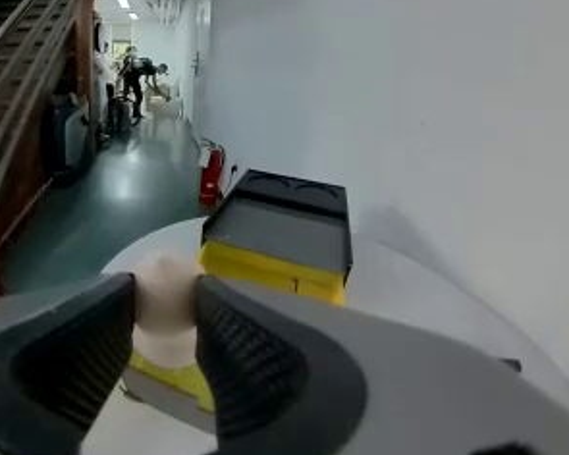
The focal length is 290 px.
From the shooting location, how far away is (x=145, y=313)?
0.113 metres

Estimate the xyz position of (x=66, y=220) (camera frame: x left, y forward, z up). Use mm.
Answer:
(1348, 1534, -38)

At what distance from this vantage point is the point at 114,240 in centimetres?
155.6

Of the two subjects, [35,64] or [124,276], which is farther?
[35,64]

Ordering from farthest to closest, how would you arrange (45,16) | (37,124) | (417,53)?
(37,124) > (45,16) > (417,53)

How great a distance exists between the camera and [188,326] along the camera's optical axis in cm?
12.0

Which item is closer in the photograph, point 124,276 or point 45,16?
point 124,276

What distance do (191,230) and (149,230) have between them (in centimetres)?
136.1

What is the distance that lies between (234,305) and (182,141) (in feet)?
11.565

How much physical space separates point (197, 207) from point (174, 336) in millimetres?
2053

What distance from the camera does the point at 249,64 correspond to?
1441mm

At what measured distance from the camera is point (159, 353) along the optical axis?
126 mm

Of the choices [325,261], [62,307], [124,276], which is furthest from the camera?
[325,261]

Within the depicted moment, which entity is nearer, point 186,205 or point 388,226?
point 388,226

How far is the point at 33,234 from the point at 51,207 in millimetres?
343

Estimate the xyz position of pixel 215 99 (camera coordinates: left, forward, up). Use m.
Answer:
(0.537, 2.240, 1.060)

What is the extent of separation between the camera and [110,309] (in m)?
0.093

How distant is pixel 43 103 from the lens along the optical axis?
137.6 centimetres

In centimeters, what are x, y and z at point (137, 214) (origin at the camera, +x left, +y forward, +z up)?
(96.5, 181.9, 4.5)

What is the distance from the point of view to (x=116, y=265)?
1.313ft

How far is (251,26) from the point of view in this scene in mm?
1348

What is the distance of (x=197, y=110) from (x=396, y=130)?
9.544ft

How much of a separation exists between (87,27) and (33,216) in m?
1.754
